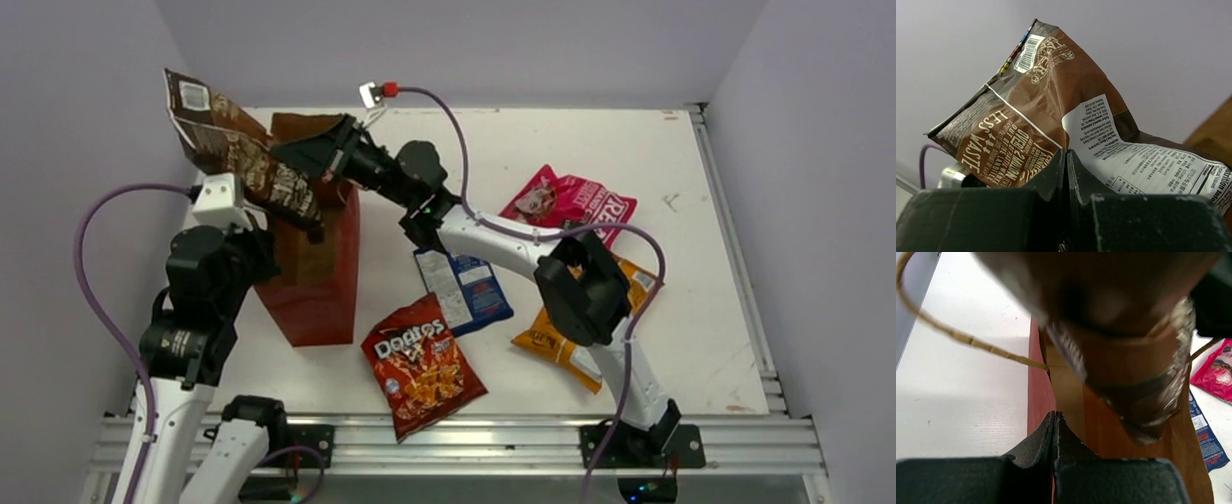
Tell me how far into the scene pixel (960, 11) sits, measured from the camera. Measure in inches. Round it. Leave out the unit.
17
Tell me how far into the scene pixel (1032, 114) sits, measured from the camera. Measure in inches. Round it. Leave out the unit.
6
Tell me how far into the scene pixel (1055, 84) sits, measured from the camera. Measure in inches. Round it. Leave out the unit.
6
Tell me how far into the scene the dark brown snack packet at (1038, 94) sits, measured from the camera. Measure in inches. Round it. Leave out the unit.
7
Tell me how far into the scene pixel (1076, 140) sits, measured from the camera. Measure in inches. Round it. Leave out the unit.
6
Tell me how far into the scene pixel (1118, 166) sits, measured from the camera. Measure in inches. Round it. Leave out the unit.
5
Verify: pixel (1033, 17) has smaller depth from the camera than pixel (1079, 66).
no
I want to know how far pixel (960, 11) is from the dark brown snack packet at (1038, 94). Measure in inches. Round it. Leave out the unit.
16
